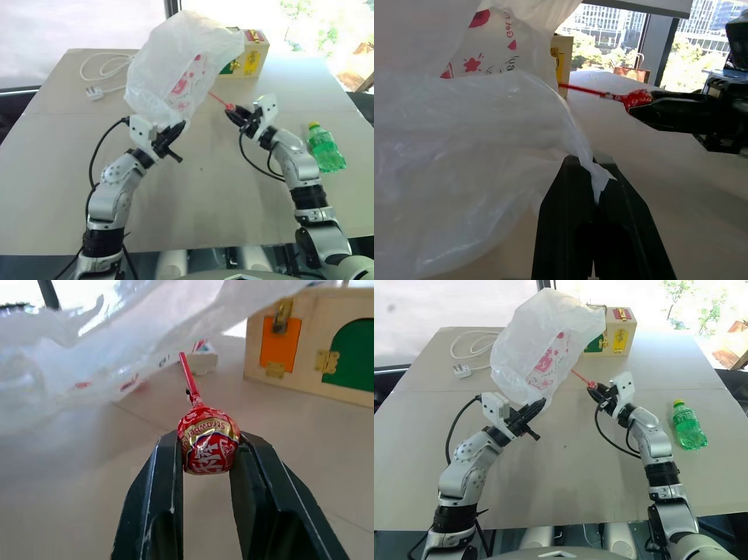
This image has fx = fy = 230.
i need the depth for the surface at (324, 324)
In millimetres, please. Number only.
264
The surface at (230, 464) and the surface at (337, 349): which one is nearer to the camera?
surface at (230, 464)
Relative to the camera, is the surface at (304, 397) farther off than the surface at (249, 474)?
Yes.
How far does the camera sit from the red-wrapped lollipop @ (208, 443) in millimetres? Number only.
78
